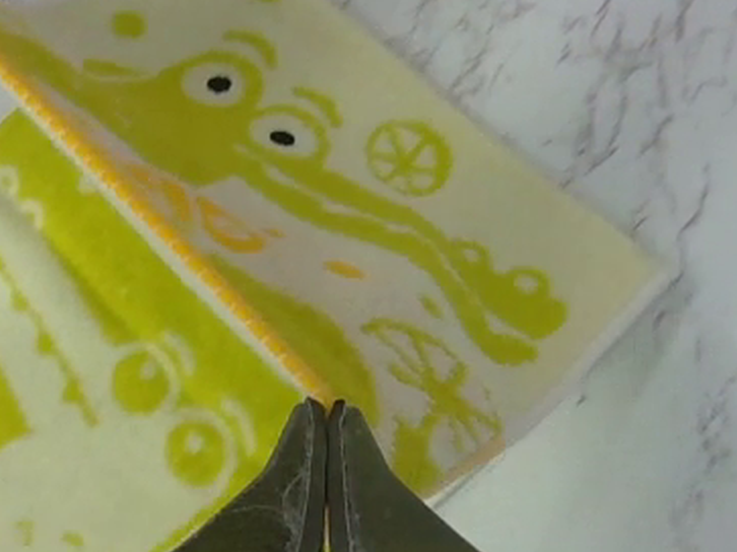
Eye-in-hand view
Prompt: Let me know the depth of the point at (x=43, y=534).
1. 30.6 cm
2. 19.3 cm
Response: 1. 30.6 cm

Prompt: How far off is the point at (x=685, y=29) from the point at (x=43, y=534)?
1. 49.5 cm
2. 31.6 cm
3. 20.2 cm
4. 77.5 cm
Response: 2. 31.6 cm

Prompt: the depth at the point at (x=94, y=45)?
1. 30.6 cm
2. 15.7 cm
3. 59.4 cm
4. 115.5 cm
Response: 1. 30.6 cm

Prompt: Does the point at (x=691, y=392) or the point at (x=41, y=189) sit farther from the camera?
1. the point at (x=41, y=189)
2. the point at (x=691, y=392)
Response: 1. the point at (x=41, y=189)

